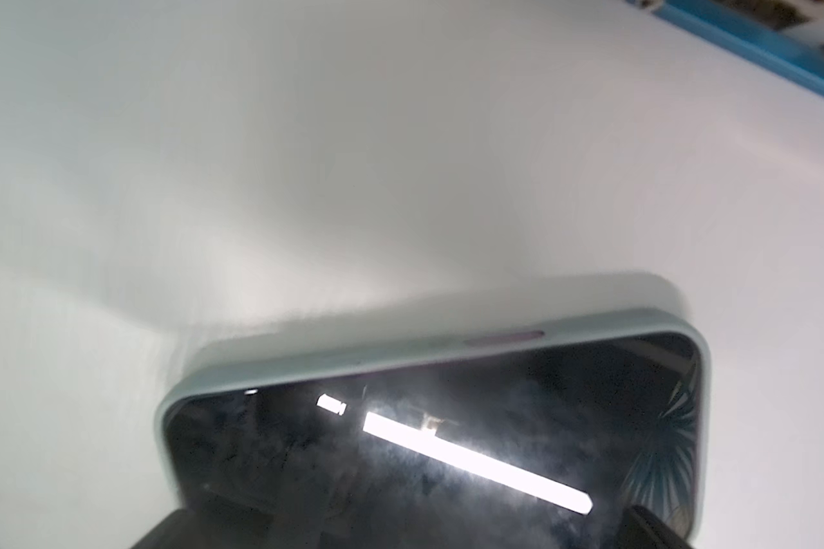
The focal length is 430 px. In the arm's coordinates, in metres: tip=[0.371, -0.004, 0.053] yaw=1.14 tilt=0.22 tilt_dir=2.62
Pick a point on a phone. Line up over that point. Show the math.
Phone: at (448, 460)
Where the gripper would land: (405, 447)
Offset right in the image: about 0.012 m
Offset up in the image: about -0.004 m
Image right, in the arm's axes = (cos(yaw), sin(yaw)) = (cos(1.14), sin(1.14)) = (0.418, 0.909)
Image up, in the arm's axes = (-sin(yaw), cos(yaw)) = (-0.909, 0.418)
Move = offset right * image right + offset up * image up = 0.012 * (0.418, 0.909) + (-0.004) * (-0.909, 0.418) = (0.009, 0.009) m
New position = tip + move = (0.371, -0.004) + (0.009, 0.009) = (0.380, 0.005) m
Length of the move = sqrt(0.009^2 + 0.009^2) = 0.013 m
Lined up before the move (within 0.02 m)? 0.013 < 0.02, so yes
